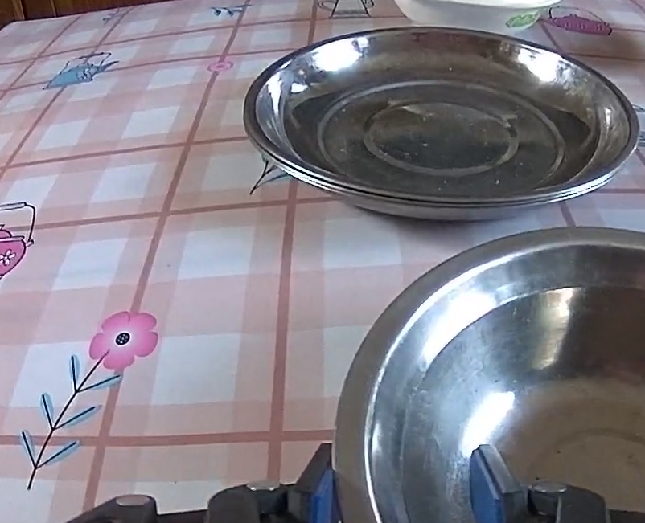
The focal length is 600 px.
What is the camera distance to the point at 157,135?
1.196 ft

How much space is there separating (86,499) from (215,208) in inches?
6.28

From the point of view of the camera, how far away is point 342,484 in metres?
0.129

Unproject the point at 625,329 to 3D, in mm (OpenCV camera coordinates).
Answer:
(98, 21, 177)

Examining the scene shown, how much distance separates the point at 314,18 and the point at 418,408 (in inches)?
16.75

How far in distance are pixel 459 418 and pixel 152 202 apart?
0.690 feet

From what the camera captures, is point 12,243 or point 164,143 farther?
point 164,143

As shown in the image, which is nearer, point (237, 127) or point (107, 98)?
point (237, 127)

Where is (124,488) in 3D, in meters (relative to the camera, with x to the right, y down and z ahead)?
(-0.071, 0.076, 0.190)

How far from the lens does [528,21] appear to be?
40.6 cm

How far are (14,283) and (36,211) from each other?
59 millimetres

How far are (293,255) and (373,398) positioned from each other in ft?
0.430

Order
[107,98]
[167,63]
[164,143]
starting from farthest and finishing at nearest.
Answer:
[167,63], [107,98], [164,143]

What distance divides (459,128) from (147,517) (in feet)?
0.963

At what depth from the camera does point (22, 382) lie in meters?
0.229

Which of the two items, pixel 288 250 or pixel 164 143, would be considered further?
pixel 164 143

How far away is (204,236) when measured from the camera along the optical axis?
0.938 feet

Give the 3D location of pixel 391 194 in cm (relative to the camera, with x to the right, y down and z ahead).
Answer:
(2.8, -2.8, 24.9)

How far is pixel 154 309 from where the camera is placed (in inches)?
9.96

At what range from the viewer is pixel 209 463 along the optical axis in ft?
0.642

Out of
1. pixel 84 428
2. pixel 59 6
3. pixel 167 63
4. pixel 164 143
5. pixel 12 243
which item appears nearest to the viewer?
pixel 84 428

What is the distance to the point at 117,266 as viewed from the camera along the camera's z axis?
277 mm

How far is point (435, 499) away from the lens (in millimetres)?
149
